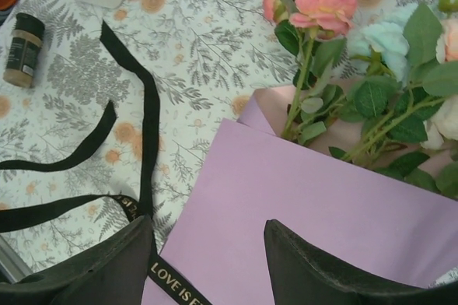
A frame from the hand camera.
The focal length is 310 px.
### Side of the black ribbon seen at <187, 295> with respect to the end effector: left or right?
left

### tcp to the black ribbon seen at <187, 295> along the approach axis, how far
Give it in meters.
0.05

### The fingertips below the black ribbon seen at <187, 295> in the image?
no

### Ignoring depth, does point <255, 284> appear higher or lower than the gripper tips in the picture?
lower

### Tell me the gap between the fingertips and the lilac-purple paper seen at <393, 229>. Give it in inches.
9

